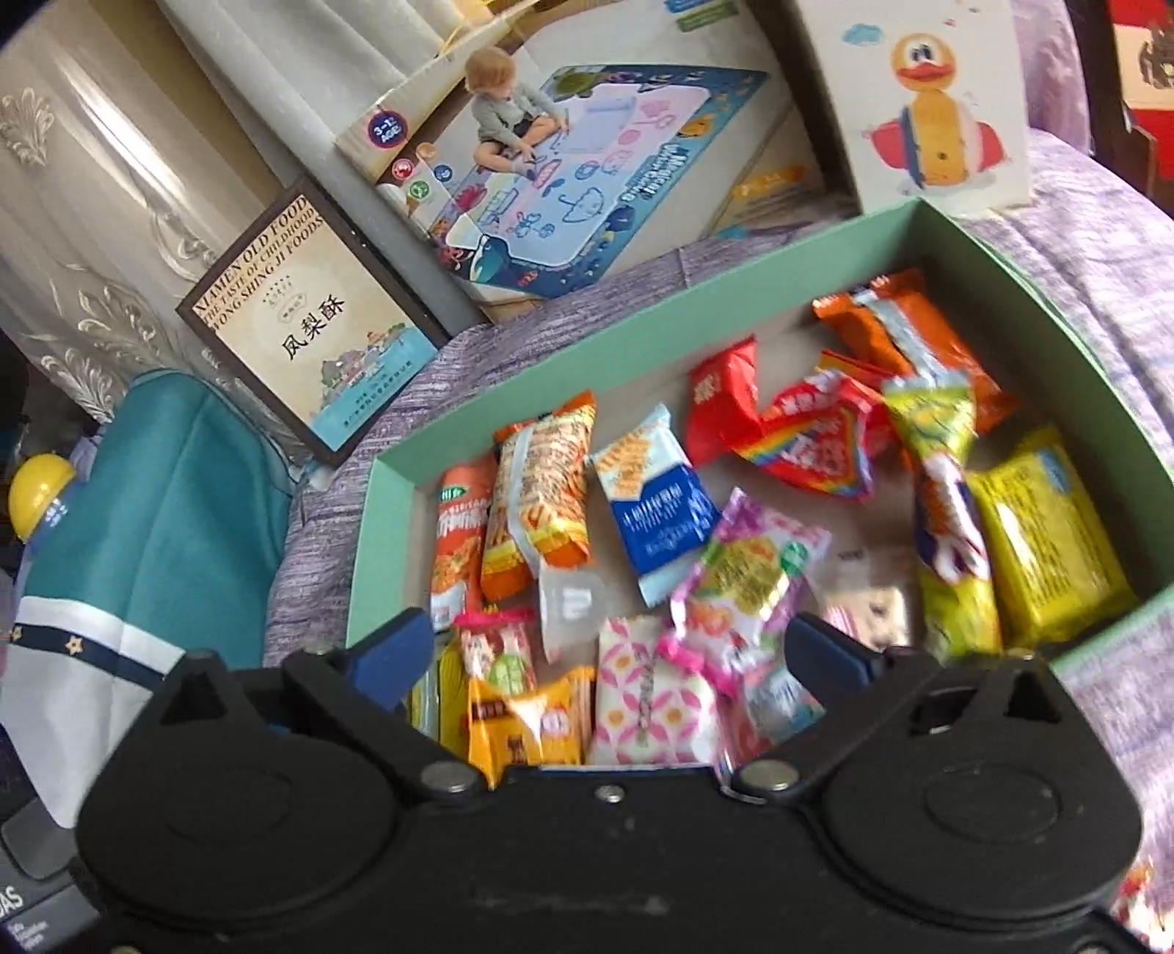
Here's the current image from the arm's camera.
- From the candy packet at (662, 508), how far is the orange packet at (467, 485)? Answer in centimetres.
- ~15.1 centimeters
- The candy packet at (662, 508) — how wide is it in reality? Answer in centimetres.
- ~4.6 centimeters
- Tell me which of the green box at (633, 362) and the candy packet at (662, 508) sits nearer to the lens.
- The candy packet
